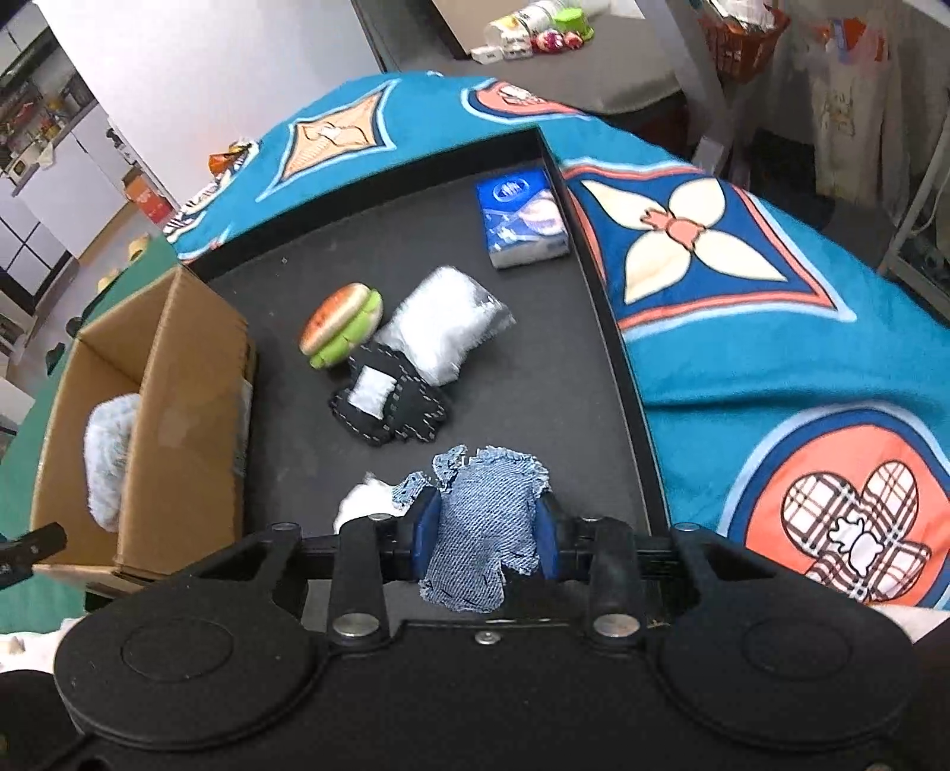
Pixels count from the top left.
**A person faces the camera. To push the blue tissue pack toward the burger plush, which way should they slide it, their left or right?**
right

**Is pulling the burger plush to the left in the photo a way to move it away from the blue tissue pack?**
yes

